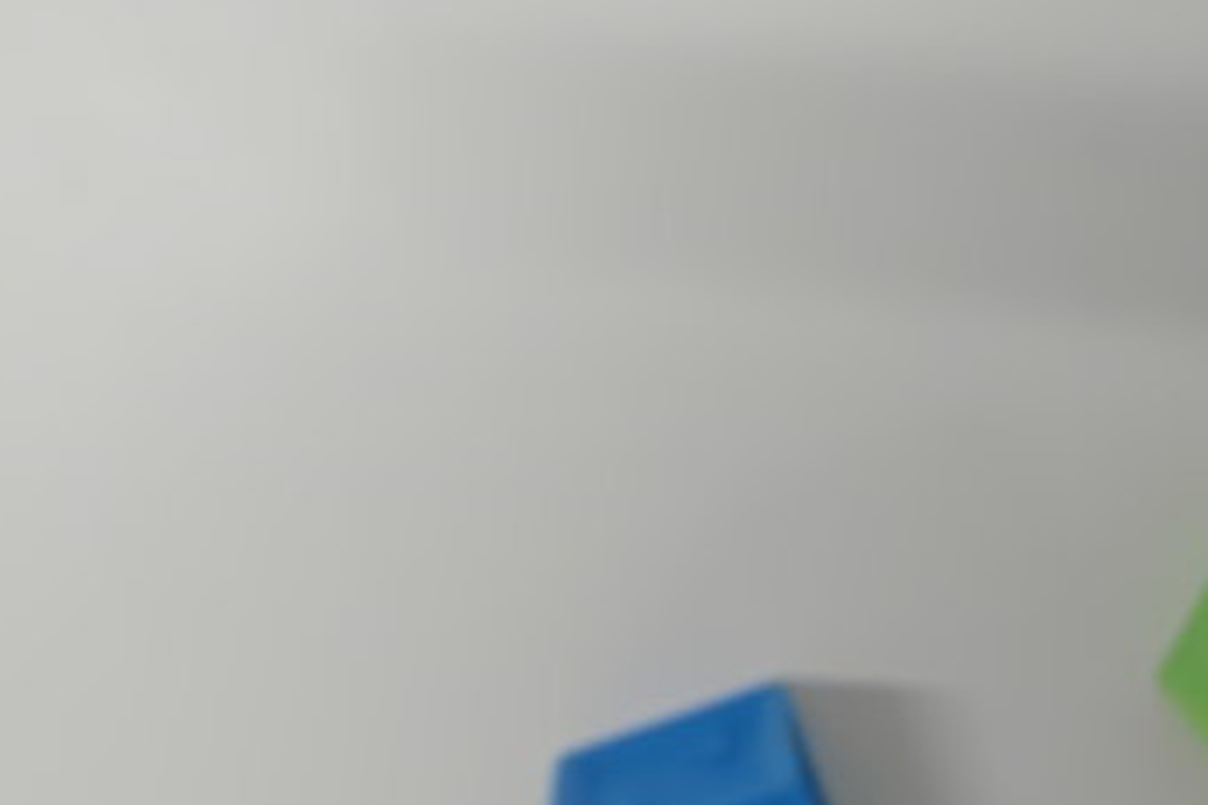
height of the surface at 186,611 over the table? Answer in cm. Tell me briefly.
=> Its height is 0.0 centimetres.
